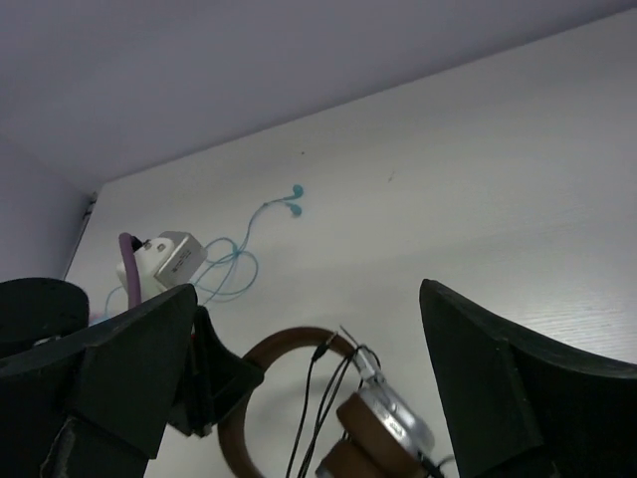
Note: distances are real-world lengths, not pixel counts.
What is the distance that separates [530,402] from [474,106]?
0.562m

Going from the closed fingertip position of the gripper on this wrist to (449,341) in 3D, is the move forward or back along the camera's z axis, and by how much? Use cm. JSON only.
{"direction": "back", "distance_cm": 3.2}

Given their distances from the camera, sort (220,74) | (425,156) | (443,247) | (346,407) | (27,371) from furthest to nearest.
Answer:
1. (220,74)
2. (425,156)
3. (443,247)
4. (346,407)
5. (27,371)

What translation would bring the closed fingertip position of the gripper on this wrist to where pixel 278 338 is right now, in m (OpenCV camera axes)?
(-0.034, 0.070, 0.216)

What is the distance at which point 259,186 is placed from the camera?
25.53 inches

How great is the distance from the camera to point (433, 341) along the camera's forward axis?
13.8 centimetres

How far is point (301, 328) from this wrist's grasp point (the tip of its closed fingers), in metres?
0.225

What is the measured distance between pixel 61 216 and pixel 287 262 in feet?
1.972

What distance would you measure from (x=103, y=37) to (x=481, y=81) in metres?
0.570

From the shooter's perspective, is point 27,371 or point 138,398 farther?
point 138,398

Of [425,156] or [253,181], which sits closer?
[425,156]

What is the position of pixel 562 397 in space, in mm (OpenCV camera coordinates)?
(38, 25, 62)

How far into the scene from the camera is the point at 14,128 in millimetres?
742

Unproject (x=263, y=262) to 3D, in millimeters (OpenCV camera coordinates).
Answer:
(-82, 29, 563)

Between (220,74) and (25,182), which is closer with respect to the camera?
(220,74)

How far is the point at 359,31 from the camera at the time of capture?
573 millimetres

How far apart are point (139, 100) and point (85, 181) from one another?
29.7 centimetres

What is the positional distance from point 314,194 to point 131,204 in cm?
40.7

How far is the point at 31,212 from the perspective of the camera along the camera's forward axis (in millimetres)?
785

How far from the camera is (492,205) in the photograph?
46.4 cm

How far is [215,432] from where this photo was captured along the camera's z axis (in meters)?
0.459

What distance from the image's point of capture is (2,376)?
0.065 metres

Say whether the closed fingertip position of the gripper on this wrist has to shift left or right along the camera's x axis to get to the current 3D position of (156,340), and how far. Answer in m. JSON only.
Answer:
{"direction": "left", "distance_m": 0.043}

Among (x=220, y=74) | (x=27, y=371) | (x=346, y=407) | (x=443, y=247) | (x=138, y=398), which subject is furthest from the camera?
(x=220, y=74)

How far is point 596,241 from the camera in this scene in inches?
15.63

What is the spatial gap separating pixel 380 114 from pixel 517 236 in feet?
0.981

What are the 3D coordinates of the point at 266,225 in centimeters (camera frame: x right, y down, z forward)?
(-8.2, -2.5, 59.8)
